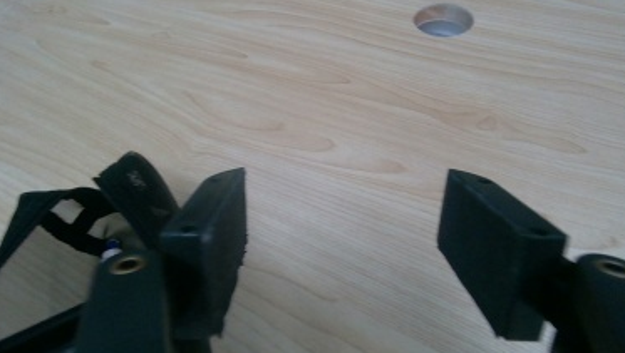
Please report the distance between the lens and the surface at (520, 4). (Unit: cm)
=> 32.1 centimeters
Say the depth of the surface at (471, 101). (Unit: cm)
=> 26.2 centimeters
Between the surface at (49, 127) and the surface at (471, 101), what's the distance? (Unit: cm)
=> 33.3 centimeters
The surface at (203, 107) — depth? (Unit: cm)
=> 28.9 centimeters
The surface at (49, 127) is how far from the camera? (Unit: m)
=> 0.296 meters
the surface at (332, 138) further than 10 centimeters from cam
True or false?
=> true
